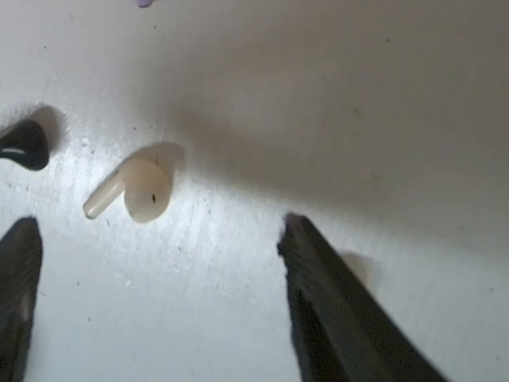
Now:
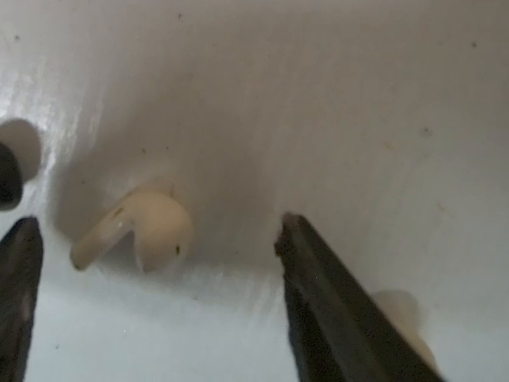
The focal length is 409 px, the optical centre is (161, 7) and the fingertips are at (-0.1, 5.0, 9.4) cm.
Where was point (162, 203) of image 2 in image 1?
[148, 168]
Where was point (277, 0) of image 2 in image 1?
[225, 11]
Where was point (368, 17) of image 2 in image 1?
[296, 21]
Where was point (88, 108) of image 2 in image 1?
[94, 96]
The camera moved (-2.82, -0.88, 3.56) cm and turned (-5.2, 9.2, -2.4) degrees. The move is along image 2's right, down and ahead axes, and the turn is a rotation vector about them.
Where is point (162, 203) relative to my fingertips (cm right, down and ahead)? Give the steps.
Match in image 1: (148, 168)
Lens distortion: small
Corrected for the turn = (148, 168) rotated by (5.2, -9.2, 2.4) degrees = (77, 127)
Parallax in x = 77 - 162 = -85 px
Pixels from centre = 77 - 161 = -84 px
Depth = (focal length * move right - pixels from centre * move ahead) / parallax = (409 * (-2.82) - (-84) * 3.56) / (-85) = (-1153.38 - (-299.04)) / (-85) = -854.34 / (-85) = 10.1 cm
Right of the camera ~ 0.0 cm
Down from the camera ~ 4.5 cm
From the fingertips = (right, down, depth) - fingertips = (0.0, 4.5, 10.1) - (-0.1, 5.0, 9.4) = (0.1, -0.5, 0.7) cm
Would the fingertips close on that exact spot? maybe
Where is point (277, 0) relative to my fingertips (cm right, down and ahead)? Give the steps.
Match in image 1: (225, 11)
Lens distortion: small
Corrected for the turn = (225, 11) rotated by (5.2, -9.2, 2.4) degrees = (159, -25)
Parallax in x = 159 - 277 = -118 px
Pixels from centre = 159 - 161 = -2 px
Depth = (focal length * move right - pixels from centre * move ahead) / parallax = (409 * (-2.82) - (-2) * 3.56) / (-118) = (-1153.38 - (-7.12)) / (-118) = -1146.26 / (-118) = 9.7 cm
Right of the camera = (x - centre x) * depth / focal length = (277 - 161) * 9.7 / 409 = 2.8 cm
Down from the camera = (y - centre y) * depth / focal length = (0 - 7) * 9.7 / 409 = -0.2 cm
From the fingertips = (right, down, depth) - fingertips = (2.8, -0.2, 9.7) - (-0.1, 5.0, 9.4) = (2.9, -5.2, 0.3) cm
Would the fingertips close on that exact spot? no
